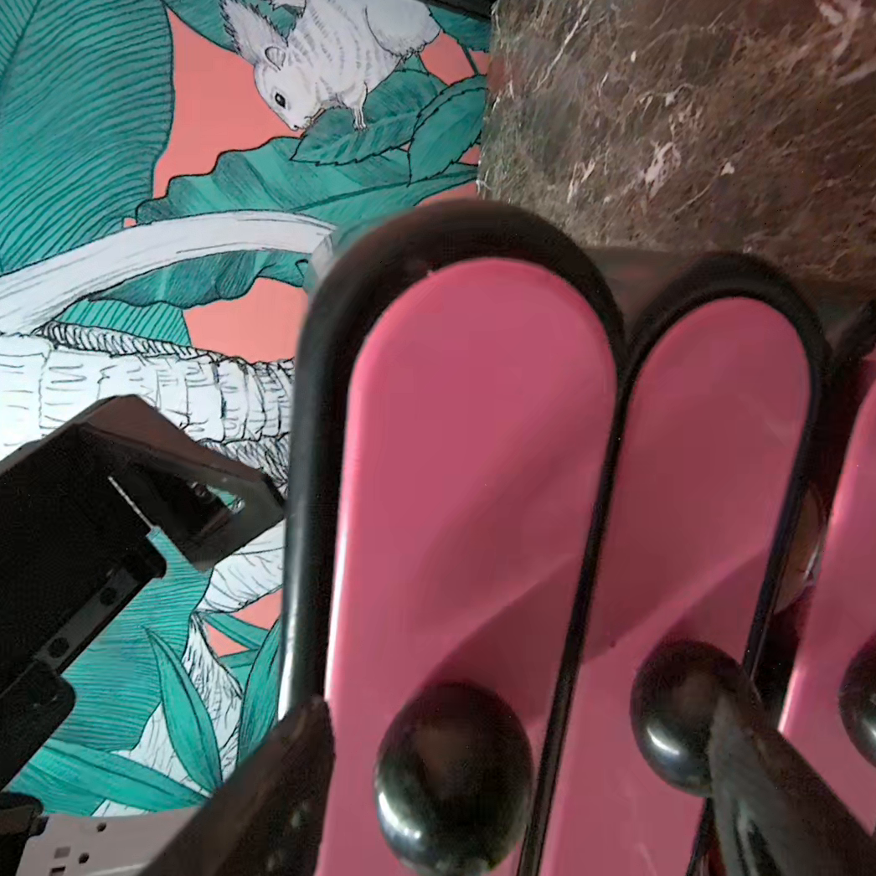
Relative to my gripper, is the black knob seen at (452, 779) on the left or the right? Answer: Left
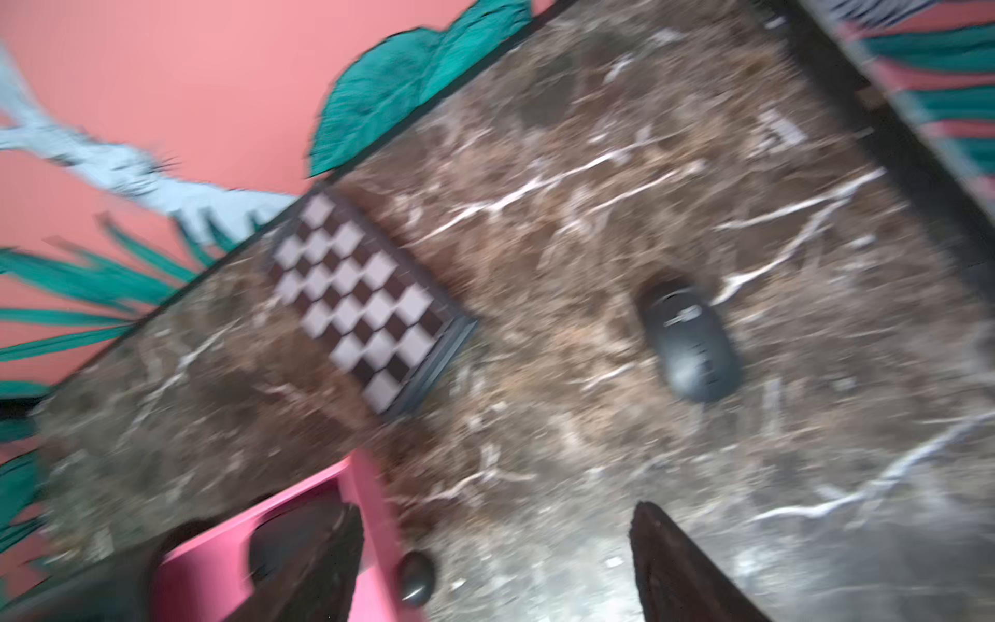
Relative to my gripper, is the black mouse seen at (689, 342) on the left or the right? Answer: Right
